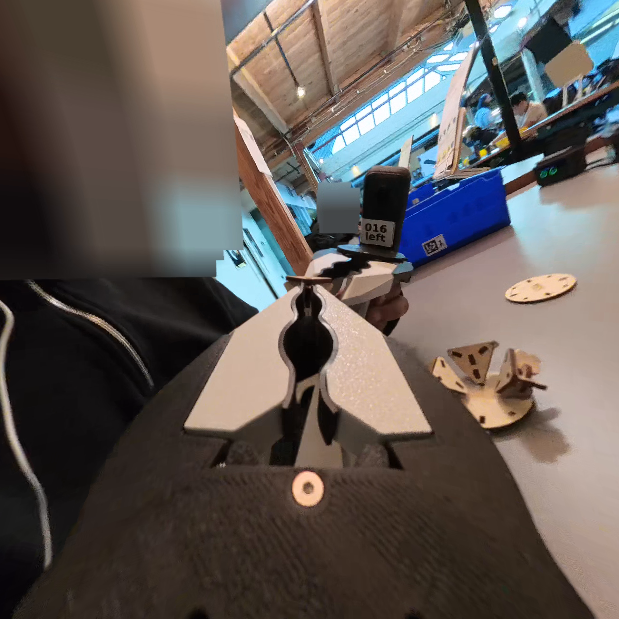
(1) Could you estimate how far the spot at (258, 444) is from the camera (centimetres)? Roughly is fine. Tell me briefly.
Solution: Around 7 cm.
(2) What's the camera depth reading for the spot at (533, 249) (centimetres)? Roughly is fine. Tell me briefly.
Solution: About 35 cm from the camera.
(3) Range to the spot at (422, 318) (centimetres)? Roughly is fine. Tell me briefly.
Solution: Depth: 33 cm.
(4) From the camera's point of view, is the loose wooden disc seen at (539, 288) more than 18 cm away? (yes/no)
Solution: Yes
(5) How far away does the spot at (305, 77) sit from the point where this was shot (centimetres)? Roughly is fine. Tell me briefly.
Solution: Maybe 459 cm.
